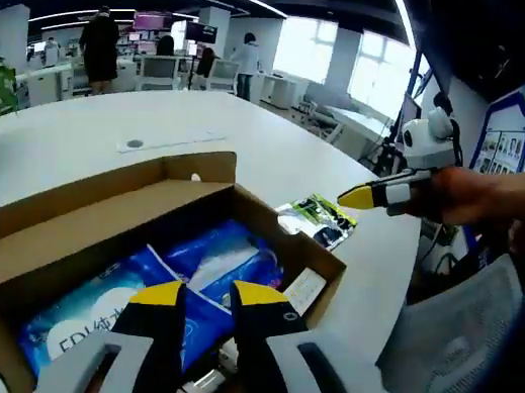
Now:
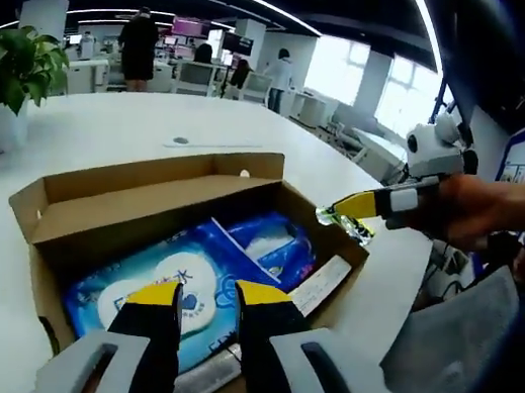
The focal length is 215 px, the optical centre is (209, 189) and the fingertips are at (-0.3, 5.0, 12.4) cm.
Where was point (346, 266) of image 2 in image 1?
[320, 280]
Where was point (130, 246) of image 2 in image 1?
[68, 283]
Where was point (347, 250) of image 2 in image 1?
[319, 261]
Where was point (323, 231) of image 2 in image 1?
[288, 242]
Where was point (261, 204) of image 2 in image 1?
[215, 213]
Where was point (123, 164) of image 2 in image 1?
[68, 184]
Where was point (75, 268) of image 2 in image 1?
[21, 310]
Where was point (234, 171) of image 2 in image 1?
[185, 175]
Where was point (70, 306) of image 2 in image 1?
[24, 346]
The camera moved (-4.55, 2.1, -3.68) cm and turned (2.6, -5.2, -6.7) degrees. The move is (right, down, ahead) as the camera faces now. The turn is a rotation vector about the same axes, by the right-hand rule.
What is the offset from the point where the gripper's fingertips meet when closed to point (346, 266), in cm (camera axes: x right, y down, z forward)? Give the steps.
Same point in image 1: (320, 280)
Lens distortion: large, but it mostly cancels out here
Corrected for the turn = (320, 280) rotated by (-2.6, 5.2, 6.7) degrees = (336, 311)
Disparity in y = 311 − 266 = 45 px
Pixels from centre = 311 − 189 = 122 px
Depth = (focal length × move down − pixels from centre × move ahead) ÷ disparity = (215 × 2.1 − 122 × (-3.68)) ÷ 45 = (451.5 − (-448.96)) ÷ 45 = 900.46 ÷ 45 = 20.0 cm
Right of the camera ≈ 15.8 cm
Down from the camera ≈ 9.0 cm
Offset = (right, down, depth) − fingertips = (15.8, 9.0, 20.0) − (-0.3, 5.0, 12.4) = (16.1, 4.0, 7.6) cm
Between the fingers? no
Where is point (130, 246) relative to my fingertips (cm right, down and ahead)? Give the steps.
Same point in image 1: (68, 283)
Lens distortion: too large to triangulate
Depth by eye ≈ 18.1 cm
Right of the camera ≈ -7.2 cm
Down from the camera ≈ 5.2 cm
Offset = (right, down, depth) − fingertips = (-7.2, 5.2, 18.1) − (-0.3, 5.0, 12.4) = (-6.9, 0.2, 5.7) cm
Between the fingers? no
